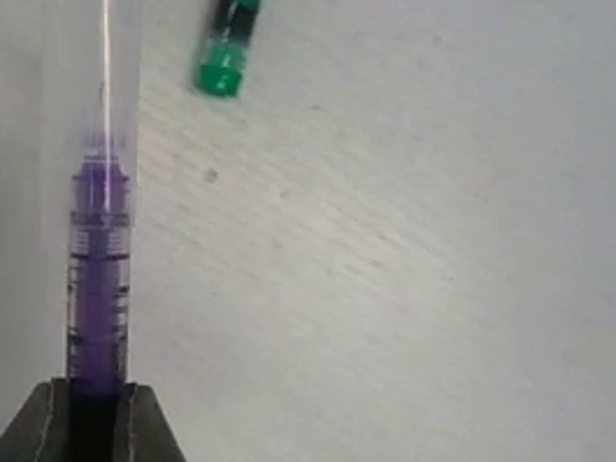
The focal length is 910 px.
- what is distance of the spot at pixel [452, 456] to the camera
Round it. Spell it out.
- twenty-two centimetres
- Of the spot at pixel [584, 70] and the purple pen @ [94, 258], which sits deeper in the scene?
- the spot at pixel [584, 70]
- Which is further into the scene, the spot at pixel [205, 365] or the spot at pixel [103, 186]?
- the spot at pixel [205, 365]
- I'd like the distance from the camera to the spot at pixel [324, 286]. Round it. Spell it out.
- twenty-one centimetres
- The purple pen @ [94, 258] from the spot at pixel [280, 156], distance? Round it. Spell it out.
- eight centimetres
